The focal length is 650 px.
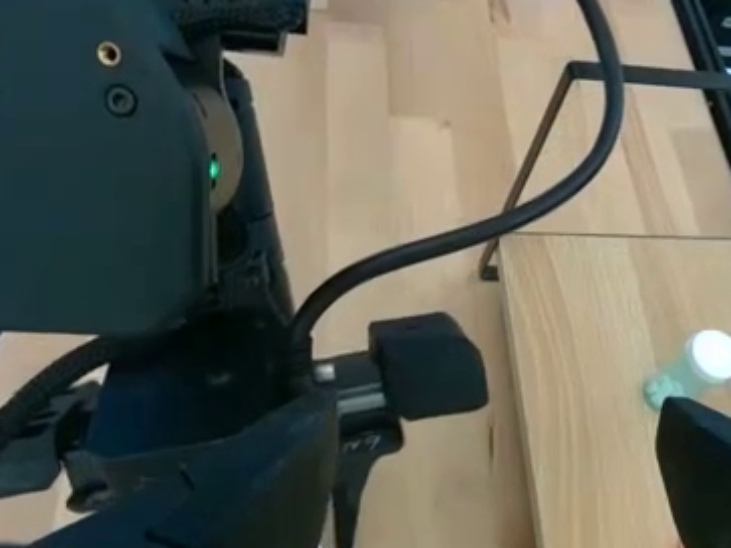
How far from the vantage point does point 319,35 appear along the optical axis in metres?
0.546

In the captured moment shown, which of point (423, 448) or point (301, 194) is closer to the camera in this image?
point (423, 448)

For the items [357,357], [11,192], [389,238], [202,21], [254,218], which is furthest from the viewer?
[389,238]

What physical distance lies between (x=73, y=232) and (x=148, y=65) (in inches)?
1.51

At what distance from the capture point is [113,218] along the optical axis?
0.480ft

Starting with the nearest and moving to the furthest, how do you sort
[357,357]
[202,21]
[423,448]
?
1. [202,21]
2. [357,357]
3. [423,448]

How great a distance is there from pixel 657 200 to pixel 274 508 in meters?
0.484

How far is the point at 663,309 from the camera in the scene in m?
0.387

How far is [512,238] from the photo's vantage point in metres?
0.405

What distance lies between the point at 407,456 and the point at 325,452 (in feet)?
0.956

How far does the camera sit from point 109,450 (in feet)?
0.612

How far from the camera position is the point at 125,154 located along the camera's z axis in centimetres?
14.4

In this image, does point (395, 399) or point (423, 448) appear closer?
point (395, 399)

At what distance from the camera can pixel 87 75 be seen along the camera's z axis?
0.140m

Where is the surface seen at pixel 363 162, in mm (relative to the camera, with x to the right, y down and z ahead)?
(0, -81, 484)

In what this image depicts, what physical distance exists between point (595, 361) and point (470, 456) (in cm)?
9.3

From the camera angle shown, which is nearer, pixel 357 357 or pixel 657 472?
pixel 357 357

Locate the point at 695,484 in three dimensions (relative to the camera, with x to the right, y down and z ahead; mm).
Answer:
(47, 30, 85)

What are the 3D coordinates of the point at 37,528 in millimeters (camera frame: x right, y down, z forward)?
(-168, 132, 347)

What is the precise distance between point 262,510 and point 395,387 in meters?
0.165

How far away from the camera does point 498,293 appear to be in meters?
0.436

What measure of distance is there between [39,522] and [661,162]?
0.491 metres

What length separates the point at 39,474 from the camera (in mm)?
233
